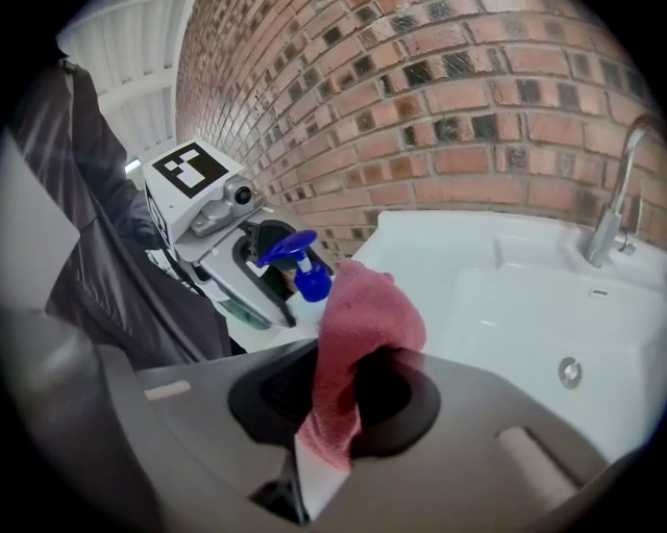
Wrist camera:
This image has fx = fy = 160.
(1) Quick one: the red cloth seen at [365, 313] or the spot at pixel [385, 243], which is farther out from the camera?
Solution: The spot at pixel [385, 243] is more distant.
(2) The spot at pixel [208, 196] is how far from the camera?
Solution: I'd estimate 10.3 cm.
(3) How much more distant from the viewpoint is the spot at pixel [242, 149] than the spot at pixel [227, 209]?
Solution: By about 50.0 cm.
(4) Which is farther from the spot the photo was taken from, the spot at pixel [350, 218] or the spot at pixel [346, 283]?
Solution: The spot at pixel [350, 218], I'd say.
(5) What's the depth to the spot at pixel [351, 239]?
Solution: The spot at pixel [351, 239] sits about 57.5 cm away.
